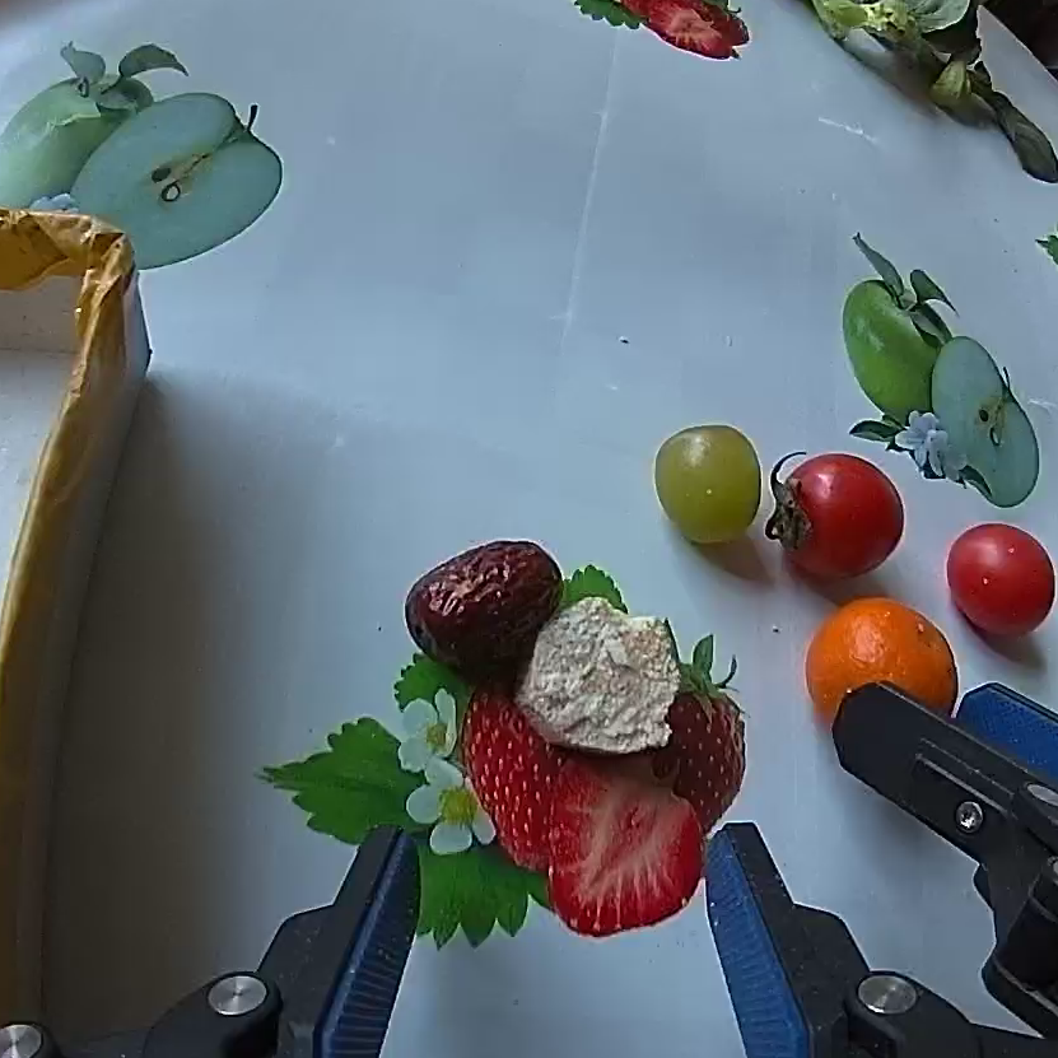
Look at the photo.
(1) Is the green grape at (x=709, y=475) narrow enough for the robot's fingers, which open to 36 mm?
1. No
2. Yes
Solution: 2
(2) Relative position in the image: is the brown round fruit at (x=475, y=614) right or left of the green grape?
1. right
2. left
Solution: 2
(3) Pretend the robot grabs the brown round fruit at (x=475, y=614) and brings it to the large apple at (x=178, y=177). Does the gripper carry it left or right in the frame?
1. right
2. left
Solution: 2
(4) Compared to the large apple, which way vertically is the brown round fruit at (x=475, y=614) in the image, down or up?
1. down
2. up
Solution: 1
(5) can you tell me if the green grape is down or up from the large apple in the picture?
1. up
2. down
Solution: 2
